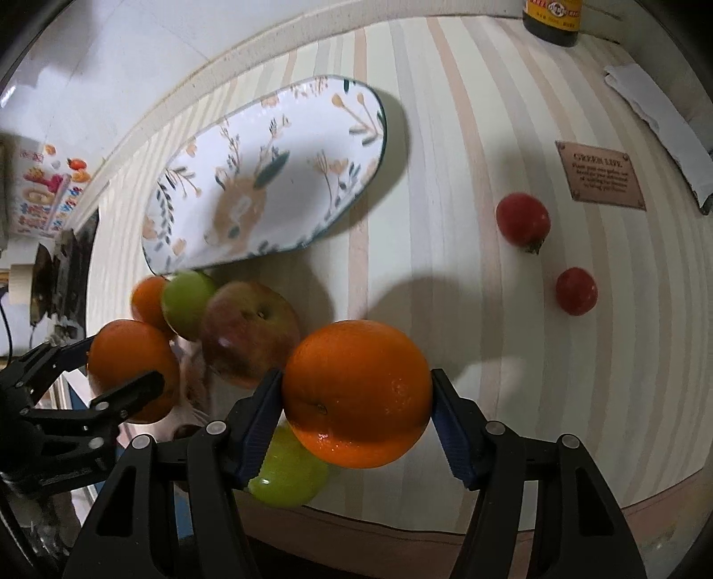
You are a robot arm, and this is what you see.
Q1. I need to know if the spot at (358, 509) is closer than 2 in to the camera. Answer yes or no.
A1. no

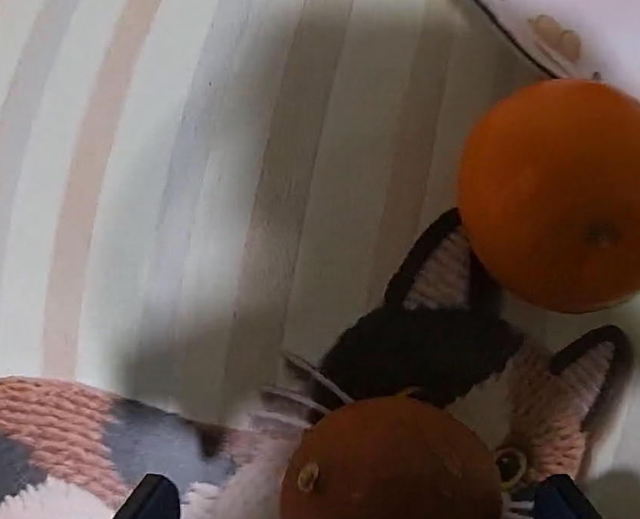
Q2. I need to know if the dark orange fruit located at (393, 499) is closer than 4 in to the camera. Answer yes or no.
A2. yes

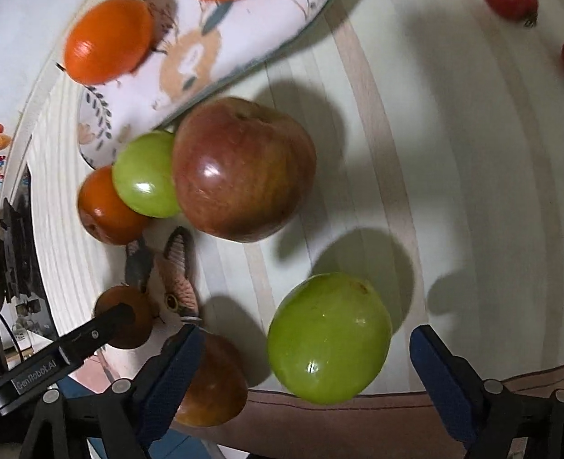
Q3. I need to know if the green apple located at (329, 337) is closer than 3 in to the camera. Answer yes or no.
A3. no

